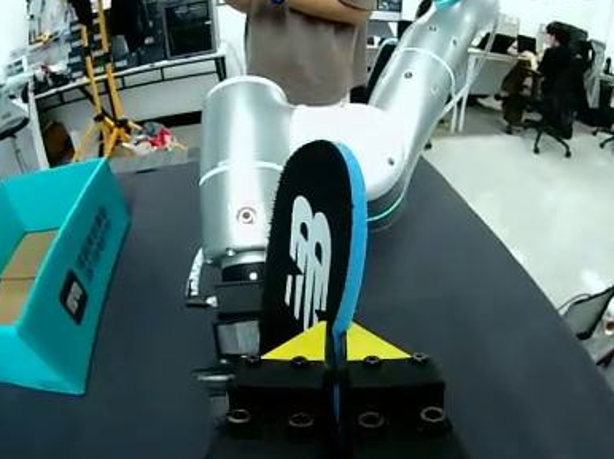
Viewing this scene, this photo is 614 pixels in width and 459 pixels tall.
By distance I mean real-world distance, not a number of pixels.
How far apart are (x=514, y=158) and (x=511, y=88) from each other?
34.08 inches

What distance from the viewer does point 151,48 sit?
202.5cm

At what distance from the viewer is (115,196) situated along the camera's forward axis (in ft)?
1.766

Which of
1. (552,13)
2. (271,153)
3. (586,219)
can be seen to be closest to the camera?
(271,153)

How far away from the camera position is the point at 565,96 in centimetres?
210.6

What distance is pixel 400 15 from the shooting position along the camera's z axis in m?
2.434

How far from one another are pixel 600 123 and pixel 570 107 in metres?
1.303

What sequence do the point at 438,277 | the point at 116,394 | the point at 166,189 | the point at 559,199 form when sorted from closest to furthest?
the point at 116,394 → the point at 438,277 → the point at 166,189 → the point at 559,199

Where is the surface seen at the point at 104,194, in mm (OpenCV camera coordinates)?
(-346, -50, 495)

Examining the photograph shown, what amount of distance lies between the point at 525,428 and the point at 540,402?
0.133ft

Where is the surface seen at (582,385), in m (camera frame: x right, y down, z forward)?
(0.345, 0.217, 0.290)

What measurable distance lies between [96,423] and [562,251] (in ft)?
7.073

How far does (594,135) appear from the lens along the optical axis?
2.849 metres

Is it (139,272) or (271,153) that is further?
(139,272)

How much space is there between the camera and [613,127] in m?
2.668

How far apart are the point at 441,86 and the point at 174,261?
477 mm

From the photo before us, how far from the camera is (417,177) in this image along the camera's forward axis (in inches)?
27.14

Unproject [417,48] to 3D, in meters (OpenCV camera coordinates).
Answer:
(0.145, -0.240, 0.383)

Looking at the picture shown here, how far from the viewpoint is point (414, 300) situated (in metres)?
0.441

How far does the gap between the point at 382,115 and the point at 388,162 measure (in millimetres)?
49

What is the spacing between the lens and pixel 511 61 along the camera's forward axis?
2.499 meters

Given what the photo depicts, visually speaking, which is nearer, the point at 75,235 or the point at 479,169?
the point at 75,235

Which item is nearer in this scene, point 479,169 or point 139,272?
point 139,272
